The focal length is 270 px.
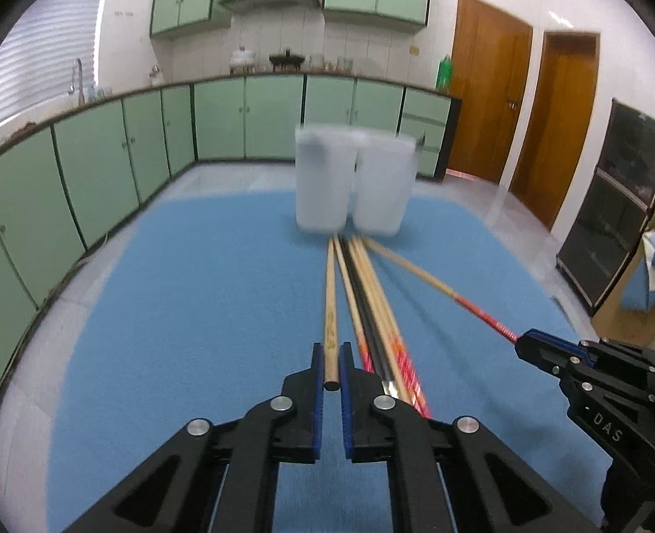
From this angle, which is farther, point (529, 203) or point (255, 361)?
point (529, 203)

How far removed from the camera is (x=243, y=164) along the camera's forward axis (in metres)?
2.04

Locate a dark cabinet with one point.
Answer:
(616, 192)

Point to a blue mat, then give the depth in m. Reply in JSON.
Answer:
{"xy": [190, 298], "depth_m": 0.238}

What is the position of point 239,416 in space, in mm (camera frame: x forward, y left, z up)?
(159, 61, -103)

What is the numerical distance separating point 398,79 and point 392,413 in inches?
103.84

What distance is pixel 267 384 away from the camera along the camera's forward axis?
0.597ft

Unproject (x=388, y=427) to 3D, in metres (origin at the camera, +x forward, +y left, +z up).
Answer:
(0.069, -0.018, -0.048)

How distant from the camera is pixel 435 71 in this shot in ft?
6.06

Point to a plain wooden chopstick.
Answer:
(329,307)

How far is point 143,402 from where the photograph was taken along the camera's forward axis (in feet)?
0.49

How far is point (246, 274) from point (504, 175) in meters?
3.05

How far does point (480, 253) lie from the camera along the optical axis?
0.35 meters

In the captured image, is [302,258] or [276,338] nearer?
[276,338]

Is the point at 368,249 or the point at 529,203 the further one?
the point at 529,203

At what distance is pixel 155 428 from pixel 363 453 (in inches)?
6.53

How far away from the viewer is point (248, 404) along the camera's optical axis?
168 mm

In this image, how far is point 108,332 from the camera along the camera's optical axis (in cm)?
19.1

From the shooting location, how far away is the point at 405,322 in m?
0.24

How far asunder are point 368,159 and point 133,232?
1.45 m
